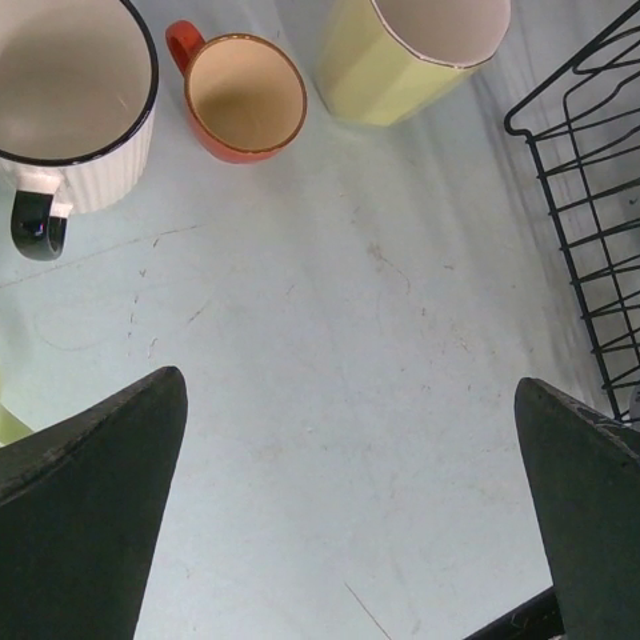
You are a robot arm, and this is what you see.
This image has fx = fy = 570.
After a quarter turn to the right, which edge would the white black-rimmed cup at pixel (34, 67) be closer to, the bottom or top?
top
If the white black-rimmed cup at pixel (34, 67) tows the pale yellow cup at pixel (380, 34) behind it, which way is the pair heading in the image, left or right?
left
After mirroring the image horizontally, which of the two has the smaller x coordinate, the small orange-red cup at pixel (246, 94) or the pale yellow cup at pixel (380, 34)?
the pale yellow cup
